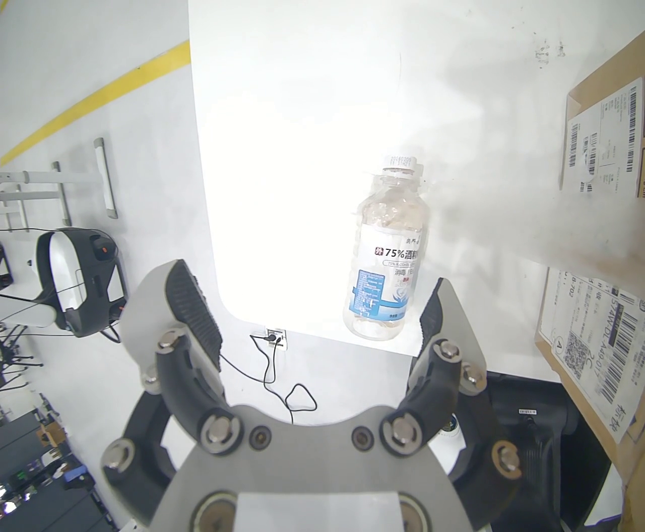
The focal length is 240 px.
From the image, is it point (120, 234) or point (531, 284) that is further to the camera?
point (120, 234)

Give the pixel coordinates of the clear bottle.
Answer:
[385,251]

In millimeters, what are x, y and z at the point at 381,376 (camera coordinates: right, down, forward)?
(275, 452, 983)

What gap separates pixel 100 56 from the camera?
4.007ft

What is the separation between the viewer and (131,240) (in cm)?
146.2

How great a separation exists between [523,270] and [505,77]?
178 millimetres

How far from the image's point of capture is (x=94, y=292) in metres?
1.405

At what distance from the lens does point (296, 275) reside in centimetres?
33.5

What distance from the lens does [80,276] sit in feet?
4.368

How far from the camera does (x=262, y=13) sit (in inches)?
10.29

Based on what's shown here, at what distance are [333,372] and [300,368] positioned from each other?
0.538 feet

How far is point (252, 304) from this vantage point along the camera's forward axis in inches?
14.97

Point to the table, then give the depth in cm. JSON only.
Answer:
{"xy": [281, 150], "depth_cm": 29.6}

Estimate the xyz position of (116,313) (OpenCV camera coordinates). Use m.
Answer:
(-1.323, 0.310, 1.542)

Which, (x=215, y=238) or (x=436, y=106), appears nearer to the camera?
(x=436, y=106)

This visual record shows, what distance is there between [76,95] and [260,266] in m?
2.082

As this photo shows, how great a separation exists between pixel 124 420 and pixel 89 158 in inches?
90.83

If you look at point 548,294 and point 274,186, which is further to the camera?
point 274,186

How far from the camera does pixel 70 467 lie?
10.775 feet
